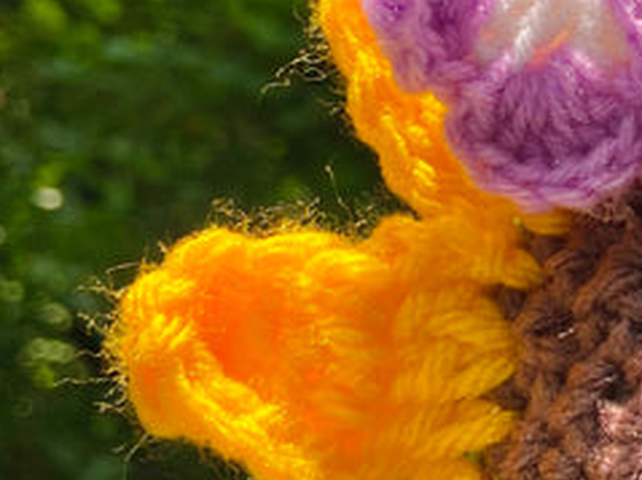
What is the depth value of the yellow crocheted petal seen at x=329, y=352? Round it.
approx. 9 in
